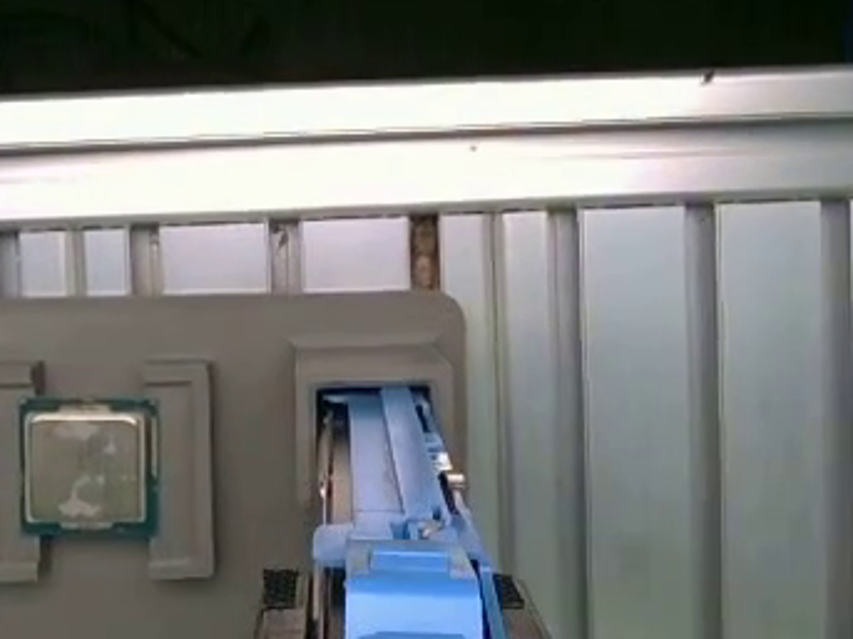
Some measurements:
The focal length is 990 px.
<question>If this photo were rotated a quarter turn clockwise, which part would the grey tray at (220,349) end up in, bottom or top?</question>
<answer>top</answer>
<question>So that the arms' paths don't cross, which object should the right-hand arm in the image handle, the disk at (404,585) or the chip at (88,466)?</question>
<answer>the disk</answer>
<question>The gripper is over the chip at (88,466) and must go to the disk at (404,585). Which way across the image should it move, right or left?</question>
<answer>right</answer>
<question>Would the camera flash's light be stronger by the time it reached the chip at (88,466) than at the disk at (404,585)?</question>
<answer>no</answer>
<question>Suppose the picture is rotated 270 degrees clockwise. Is the grey tray at (220,349) then in the bottom or top half?</question>
<answer>bottom</answer>
<question>Would it be a mistake to say the disk at (404,585) is farther from the camera than the chip at (88,466)?</question>
<answer>yes</answer>
